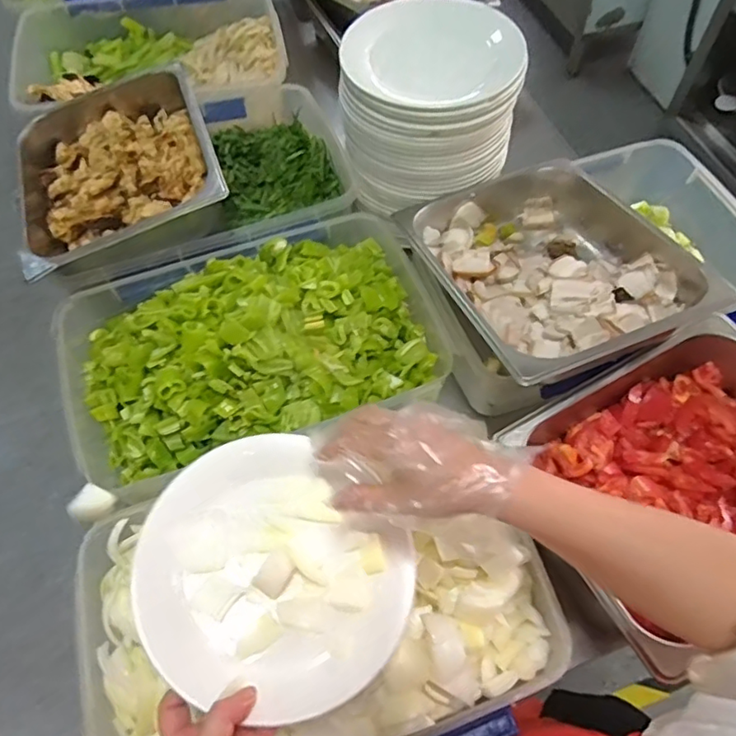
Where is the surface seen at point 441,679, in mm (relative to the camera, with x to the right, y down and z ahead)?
(66, 278, 499)

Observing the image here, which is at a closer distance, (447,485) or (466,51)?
(447,485)

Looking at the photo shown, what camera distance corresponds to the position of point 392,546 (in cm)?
51.1

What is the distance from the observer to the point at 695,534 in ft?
1.267

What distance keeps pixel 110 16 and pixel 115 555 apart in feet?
3.241

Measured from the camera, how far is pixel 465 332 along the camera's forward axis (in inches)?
27.43

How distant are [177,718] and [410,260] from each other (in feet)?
1.833

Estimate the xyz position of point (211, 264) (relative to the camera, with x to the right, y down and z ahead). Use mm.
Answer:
(-205, -135, 748)

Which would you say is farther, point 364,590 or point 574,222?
point 574,222

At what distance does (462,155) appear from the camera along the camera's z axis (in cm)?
77.2

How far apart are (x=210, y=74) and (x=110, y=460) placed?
747mm

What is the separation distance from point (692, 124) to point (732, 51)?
245 mm

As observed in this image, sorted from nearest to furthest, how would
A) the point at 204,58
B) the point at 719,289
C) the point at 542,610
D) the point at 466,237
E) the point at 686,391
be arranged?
1. the point at 542,610
2. the point at 719,289
3. the point at 686,391
4. the point at 466,237
5. the point at 204,58

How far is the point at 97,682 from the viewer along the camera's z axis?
0.530 meters

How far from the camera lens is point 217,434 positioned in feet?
2.169

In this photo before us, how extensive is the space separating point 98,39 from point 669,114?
1.927 m

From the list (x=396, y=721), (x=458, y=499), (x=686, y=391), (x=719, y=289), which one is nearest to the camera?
(x=458, y=499)

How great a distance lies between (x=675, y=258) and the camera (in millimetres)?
705

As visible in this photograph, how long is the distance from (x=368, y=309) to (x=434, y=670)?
41.9 cm

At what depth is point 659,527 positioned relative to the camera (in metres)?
0.391

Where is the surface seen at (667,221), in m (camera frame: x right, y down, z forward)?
(0.470, -0.229, 0.895)

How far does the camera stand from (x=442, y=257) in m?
0.767

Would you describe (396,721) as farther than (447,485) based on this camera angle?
Yes
